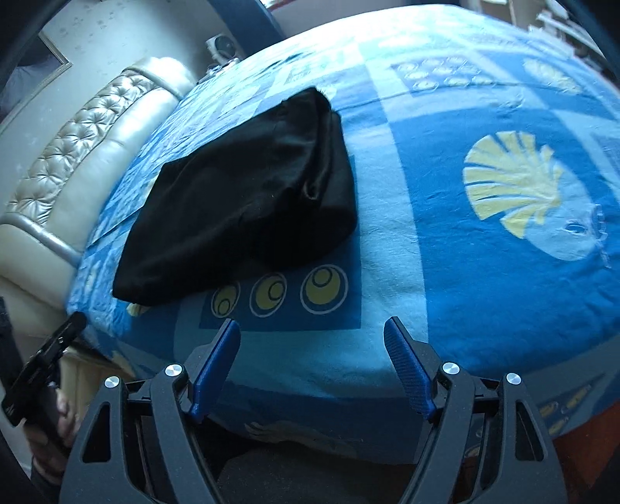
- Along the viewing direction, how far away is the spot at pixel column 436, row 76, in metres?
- 0.218 metres.
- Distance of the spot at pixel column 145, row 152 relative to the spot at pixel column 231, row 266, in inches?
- 43.7 inches.
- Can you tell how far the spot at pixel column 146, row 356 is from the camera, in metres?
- 0.219 metres.
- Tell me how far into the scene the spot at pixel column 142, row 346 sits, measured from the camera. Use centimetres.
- 22.5 centimetres.
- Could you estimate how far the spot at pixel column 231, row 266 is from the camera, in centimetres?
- 17.6 centimetres.
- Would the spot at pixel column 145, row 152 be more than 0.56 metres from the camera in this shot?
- Yes.
